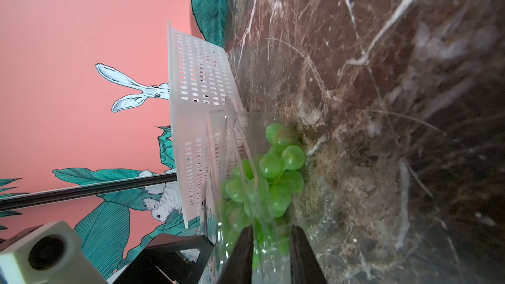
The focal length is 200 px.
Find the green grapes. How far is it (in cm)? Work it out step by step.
Location: (277, 167)
Edge pixels: (263, 175), (278, 157)
Size in the image = sqrt((278 - 263)^2 + (175 - 157)^2) = 23 px
True size ≈ 1.7 cm
Depth = focal length * true size / size in the image = 200 * 1.7 / 23 = 14.8 cm
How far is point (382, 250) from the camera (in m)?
0.105
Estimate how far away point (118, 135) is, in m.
0.660
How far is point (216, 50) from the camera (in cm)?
38.1
